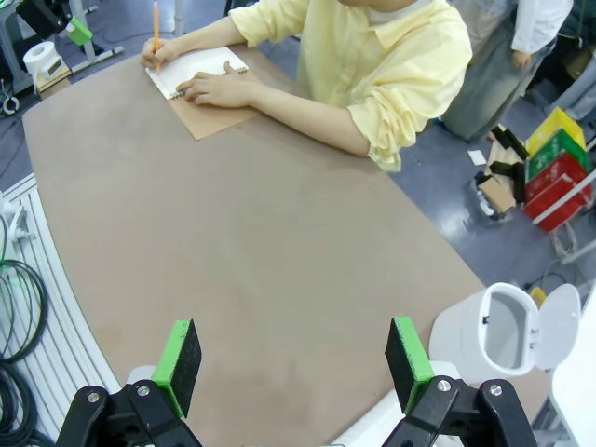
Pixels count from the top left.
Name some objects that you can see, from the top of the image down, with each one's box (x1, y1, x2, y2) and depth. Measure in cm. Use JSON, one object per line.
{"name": "white tape roll", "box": [23, 42, 60, 88], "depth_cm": 122.4}
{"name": "spiral notebook", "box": [145, 47, 258, 140], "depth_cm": 63.2}
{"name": "yellow plastic crate", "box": [526, 107, 586, 157], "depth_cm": 195.7}
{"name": "green plastic crate", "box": [526, 129, 589, 182], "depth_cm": 177.0}
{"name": "red plastic crate", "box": [524, 153, 592, 232], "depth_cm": 158.9}
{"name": "cardboard box", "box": [479, 177, 516, 213], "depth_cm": 176.8}
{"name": "white trash bin", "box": [428, 283, 580, 384], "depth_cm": 48.8}

